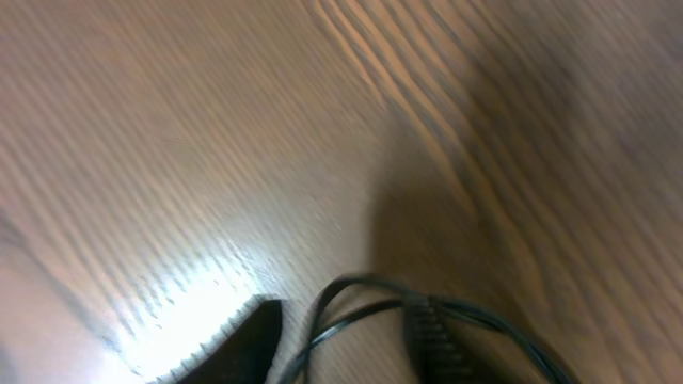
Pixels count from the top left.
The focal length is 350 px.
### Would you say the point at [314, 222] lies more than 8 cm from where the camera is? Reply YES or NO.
YES

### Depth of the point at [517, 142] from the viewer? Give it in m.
about 0.185 m

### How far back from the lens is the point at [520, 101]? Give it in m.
about 0.186 m

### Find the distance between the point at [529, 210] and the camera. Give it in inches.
about 7.2 in

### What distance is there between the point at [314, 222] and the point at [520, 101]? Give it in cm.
about 12.8 cm

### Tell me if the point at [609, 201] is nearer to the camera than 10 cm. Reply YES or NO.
NO

